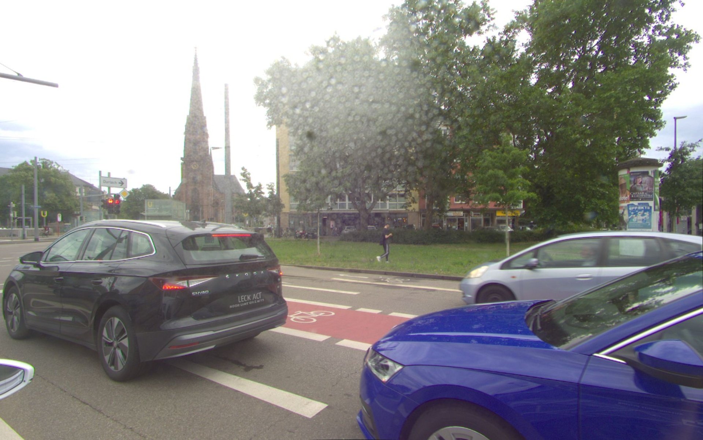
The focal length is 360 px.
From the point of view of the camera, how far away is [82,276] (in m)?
3.94

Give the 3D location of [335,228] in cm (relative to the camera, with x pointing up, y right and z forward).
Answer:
(-24, -233, 4992)

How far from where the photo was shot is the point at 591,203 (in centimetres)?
2258

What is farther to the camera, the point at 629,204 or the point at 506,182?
the point at 629,204

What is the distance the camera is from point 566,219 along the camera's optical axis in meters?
24.6

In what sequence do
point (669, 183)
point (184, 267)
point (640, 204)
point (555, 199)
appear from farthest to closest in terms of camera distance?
point (555, 199) → point (669, 183) → point (640, 204) → point (184, 267)

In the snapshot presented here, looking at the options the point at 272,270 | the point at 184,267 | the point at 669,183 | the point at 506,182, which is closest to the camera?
the point at 184,267

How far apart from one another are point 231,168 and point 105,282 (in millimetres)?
20533

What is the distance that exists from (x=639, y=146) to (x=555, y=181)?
5280mm

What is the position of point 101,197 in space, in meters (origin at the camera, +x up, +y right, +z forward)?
(3.75, -33.19, 47.59)

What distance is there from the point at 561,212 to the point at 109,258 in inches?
1146

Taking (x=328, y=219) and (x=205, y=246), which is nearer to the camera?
(x=205, y=246)

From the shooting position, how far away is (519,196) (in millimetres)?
12657

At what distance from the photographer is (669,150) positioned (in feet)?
65.0

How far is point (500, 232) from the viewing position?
98.1 ft

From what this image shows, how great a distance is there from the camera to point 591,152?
2150 cm

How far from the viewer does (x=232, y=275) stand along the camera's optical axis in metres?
3.70

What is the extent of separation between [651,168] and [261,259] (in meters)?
17.3

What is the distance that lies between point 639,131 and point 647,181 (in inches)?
407

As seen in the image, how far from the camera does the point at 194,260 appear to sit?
3537 millimetres

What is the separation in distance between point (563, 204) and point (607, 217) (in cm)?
300

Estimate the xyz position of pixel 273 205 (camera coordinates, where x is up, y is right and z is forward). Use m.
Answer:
(2.08, -8.05, 37.04)

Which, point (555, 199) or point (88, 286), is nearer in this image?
point (88, 286)
